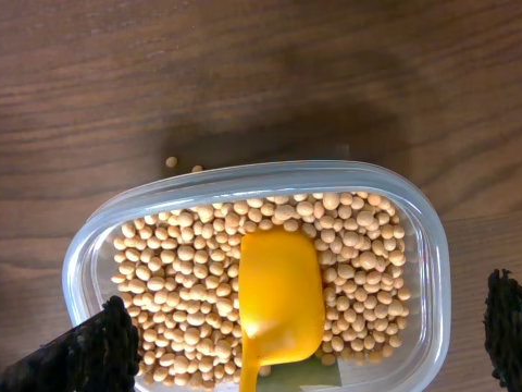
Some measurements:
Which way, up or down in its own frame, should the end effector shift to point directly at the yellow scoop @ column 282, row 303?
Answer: In the tool frame, pointing straight at the yellow scoop @ column 282, row 303 requires the gripper to move down.
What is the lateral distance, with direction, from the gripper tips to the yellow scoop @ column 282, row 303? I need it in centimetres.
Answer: I need to move sideways to line up with the yellow scoop @ column 282, row 303, and the move is 0.7 cm to the left.
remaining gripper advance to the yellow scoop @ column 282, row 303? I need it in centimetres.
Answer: The along-axis distance from the fingertips to the yellow scoop @ column 282, row 303 works out to 5.0 cm.
